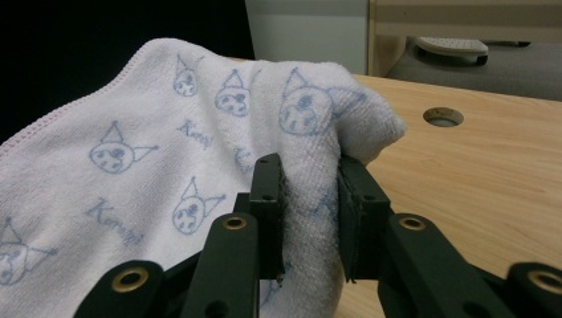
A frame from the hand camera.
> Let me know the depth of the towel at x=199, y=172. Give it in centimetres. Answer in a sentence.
From where the picture was taken, the towel at x=199, y=172 is about 12.8 cm away.
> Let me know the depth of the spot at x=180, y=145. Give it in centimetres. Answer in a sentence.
From where the picture was taken, the spot at x=180, y=145 is about 14.2 cm away.
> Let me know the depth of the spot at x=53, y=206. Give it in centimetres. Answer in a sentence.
From where the picture was taken, the spot at x=53, y=206 is about 11.2 cm away.
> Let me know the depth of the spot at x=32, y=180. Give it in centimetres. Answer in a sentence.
From where the picture was taken, the spot at x=32, y=180 is about 11.9 cm away.
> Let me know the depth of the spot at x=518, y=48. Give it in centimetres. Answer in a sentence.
From where the picture was taken, the spot at x=518, y=48 is about 165.6 cm away.
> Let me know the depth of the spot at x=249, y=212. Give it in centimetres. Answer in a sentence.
From where the picture was taken, the spot at x=249, y=212 is about 7.4 cm away.
